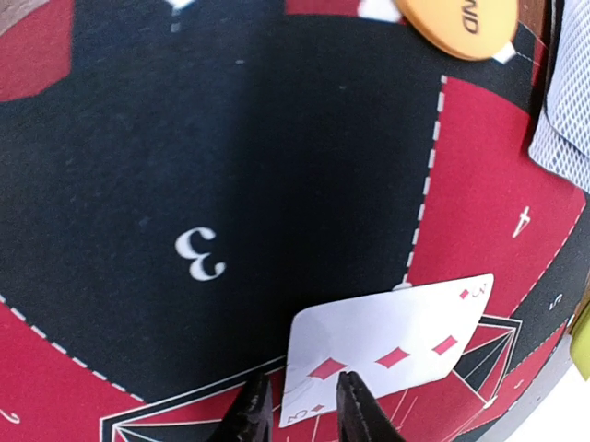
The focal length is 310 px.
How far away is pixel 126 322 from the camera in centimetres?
6.9

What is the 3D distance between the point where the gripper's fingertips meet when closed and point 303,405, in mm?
20

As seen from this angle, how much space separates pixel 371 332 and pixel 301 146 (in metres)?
0.07

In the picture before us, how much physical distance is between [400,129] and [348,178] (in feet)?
0.06

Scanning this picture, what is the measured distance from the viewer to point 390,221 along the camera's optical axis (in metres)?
0.08

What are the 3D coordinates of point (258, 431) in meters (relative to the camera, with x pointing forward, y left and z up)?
(0.063, 0.010, -0.051)

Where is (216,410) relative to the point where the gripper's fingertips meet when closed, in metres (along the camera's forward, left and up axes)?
(0.000, 0.030, -0.012)

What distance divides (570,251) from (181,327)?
0.654 ft

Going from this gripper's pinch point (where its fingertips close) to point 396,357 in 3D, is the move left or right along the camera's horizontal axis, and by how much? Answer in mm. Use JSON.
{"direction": "right", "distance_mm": 36}

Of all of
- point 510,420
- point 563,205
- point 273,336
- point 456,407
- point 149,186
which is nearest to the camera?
point 149,186

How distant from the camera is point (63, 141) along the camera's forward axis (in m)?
0.05

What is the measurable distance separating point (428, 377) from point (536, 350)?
14.4 centimetres

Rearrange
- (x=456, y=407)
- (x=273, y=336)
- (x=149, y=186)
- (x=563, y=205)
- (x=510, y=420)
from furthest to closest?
(x=510, y=420), (x=456, y=407), (x=563, y=205), (x=273, y=336), (x=149, y=186)

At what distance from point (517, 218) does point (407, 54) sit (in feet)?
0.26

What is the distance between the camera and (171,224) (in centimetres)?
6.4

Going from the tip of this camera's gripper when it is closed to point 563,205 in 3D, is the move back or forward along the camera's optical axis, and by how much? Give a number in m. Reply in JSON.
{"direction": "forward", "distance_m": 0.020}

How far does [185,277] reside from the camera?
0.228 feet

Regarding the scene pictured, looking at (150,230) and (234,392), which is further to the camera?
(234,392)

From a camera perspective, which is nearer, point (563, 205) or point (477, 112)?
point (477, 112)

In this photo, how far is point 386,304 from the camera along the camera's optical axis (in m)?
0.09

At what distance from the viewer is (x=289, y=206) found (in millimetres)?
70

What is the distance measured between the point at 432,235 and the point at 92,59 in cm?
9.7

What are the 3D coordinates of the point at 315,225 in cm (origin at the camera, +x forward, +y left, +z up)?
(7.4, -0.4, -0.2)

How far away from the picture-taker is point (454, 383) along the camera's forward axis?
14.3 centimetres

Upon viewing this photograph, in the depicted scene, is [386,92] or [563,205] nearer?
[386,92]

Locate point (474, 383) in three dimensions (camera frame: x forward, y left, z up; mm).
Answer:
(156, -109, -103)

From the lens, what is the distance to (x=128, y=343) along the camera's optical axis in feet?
0.23
